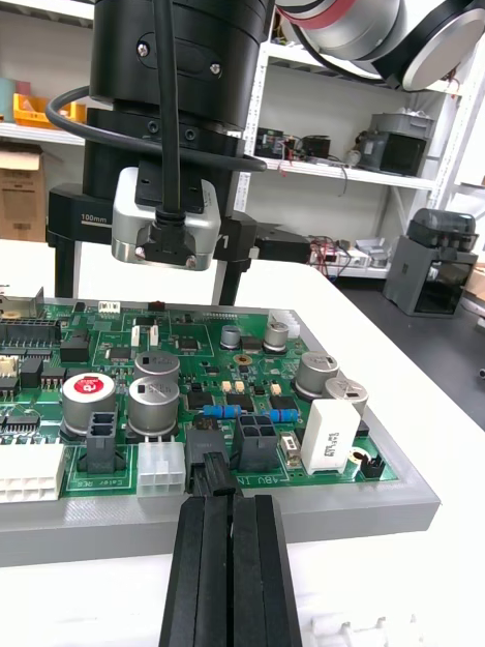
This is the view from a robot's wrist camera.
How far from the camera would you say the spot at (24, 98) is?
Answer: 2.1 m
Determine whether the white block at (328, 437) is positioned farther from the camera than the spot at (462, 99).
Answer: No
Is the spot at (440, 156) more distant from the camera than 5 m?
Answer: No
Need depth of the spot at (459, 146) from the camera.
Answer: 2.7 m
Find the depth of the spot at (97, 334).
Answer: 0.2 m
